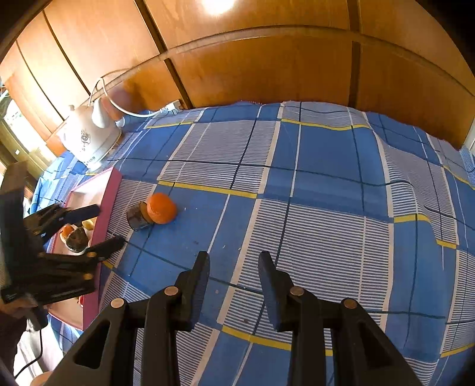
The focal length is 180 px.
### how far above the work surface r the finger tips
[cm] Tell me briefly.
The fingertips are 6.3 cm off the work surface.

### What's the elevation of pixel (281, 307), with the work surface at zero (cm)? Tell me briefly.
Pixel (281, 307) is 10.5 cm above the work surface.

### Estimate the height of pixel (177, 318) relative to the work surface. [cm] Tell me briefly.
Relative to the work surface, the height of pixel (177, 318) is 12.0 cm.

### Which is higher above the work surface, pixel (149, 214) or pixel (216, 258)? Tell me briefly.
Of pixel (149, 214) and pixel (216, 258), pixel (149, 214) is higher.

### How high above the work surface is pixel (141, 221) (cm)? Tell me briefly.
Relative to the work surface, the height of pixel (141, 221) is 2.3 cm.

